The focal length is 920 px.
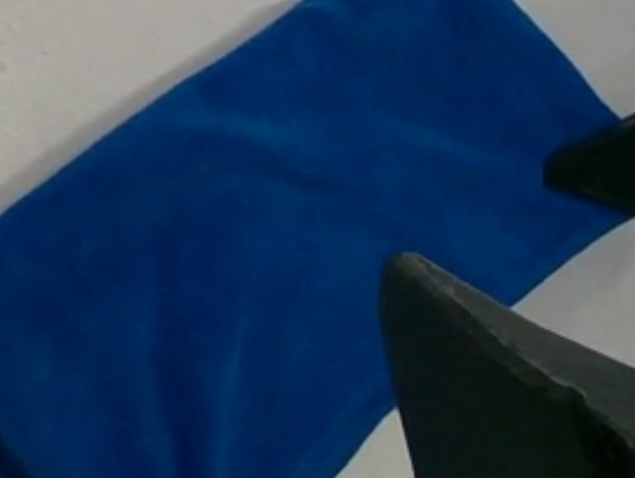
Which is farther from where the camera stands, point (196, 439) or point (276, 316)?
point (276, 316)

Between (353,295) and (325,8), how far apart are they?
116mm

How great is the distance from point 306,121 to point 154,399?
12.4 cm

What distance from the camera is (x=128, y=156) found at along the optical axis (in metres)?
0.312

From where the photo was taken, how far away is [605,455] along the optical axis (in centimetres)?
8.6

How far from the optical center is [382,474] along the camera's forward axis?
1.252 feet

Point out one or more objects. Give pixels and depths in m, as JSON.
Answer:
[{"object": "blue towel", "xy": [264, 326], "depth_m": 0.341}]

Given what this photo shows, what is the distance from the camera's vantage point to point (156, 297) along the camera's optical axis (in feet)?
1.030

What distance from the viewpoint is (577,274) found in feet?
1.577

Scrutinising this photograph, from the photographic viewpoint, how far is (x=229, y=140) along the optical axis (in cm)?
33.7

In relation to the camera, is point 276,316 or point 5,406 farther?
point 276,316

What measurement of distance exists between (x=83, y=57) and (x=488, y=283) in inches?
7.60

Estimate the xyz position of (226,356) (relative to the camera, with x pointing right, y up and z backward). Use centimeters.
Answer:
(-3.2, -4.1, -32.6)

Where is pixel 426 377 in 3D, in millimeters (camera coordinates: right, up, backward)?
(14, -19, -133)

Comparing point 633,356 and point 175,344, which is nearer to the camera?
point 175,344

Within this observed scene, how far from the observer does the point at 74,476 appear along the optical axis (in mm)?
287

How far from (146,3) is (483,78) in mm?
153

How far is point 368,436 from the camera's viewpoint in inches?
14.91
